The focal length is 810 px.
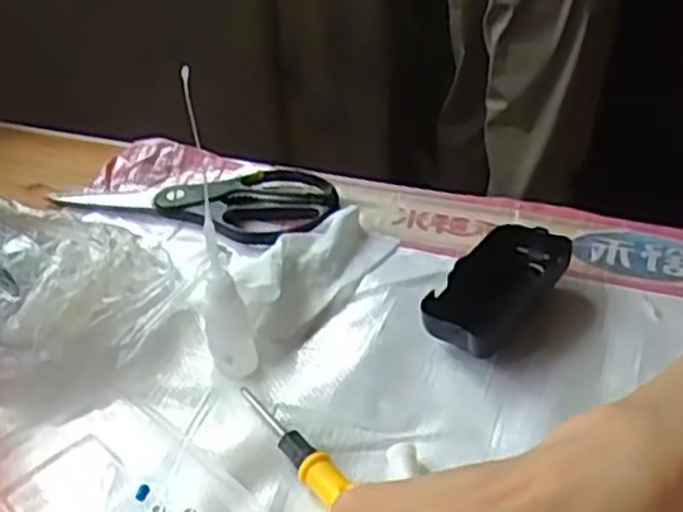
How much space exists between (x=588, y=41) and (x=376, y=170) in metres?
0.484

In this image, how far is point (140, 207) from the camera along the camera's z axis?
59.9cm

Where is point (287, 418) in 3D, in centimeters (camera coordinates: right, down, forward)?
(-2.9, 8.6, 42.7)

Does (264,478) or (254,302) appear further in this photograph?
(254,302)

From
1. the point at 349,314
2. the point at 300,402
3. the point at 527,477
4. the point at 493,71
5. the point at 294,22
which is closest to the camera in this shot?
the point at 527,477

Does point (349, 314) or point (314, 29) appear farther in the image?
point (314, 29)

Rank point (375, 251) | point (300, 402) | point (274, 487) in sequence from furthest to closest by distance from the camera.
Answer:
point (375, 251), point (300, 402), point (274, 487)

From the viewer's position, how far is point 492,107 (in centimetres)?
128.6

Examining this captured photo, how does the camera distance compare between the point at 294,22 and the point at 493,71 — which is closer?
the point at 493,71

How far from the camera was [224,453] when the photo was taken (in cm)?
40.9

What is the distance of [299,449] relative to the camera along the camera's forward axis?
0.396 m

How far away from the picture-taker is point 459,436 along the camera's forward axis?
1.354 feet

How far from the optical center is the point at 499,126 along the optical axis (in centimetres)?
131.8

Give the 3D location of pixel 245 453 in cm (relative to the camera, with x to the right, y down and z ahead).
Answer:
(-4.9, 10.0, 40.9)

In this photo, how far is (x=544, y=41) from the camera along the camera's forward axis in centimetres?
124.4

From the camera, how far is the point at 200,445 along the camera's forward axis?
413 mm

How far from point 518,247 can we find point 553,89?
3.000 feet

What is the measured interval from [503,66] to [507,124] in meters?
0.109

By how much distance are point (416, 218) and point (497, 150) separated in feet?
2.748

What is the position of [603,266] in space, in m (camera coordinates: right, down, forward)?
(0.168, 0.007, 0.524)

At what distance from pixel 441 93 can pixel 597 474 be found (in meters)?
1.314

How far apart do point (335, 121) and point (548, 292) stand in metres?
1.098

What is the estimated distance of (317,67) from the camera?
1.496 meters
